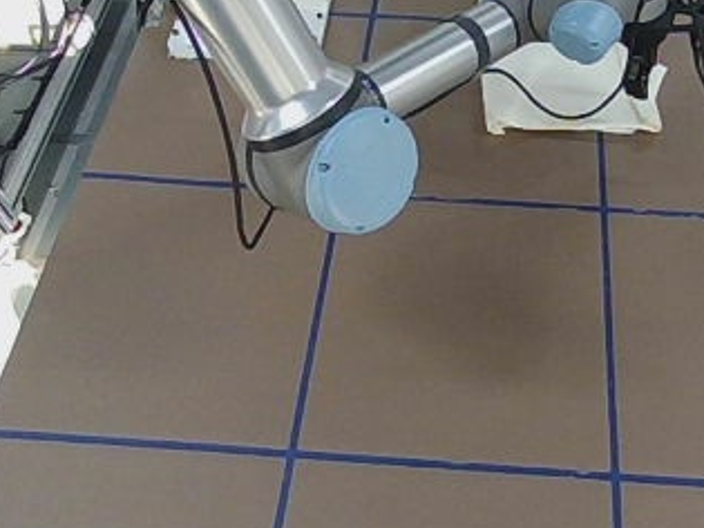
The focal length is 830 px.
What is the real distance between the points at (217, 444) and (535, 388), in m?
0.406
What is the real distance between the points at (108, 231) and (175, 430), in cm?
33.6
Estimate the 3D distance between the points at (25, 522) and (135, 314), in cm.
28.5
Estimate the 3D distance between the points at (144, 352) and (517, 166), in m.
0.601
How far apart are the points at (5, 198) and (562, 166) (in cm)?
156.4
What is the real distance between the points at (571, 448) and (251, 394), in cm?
41.2
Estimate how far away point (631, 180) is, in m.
1.265
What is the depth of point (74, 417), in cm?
104.4
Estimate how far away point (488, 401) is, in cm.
105.8
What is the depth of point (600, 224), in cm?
122.1
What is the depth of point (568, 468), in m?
1.010
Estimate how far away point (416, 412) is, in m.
1.051
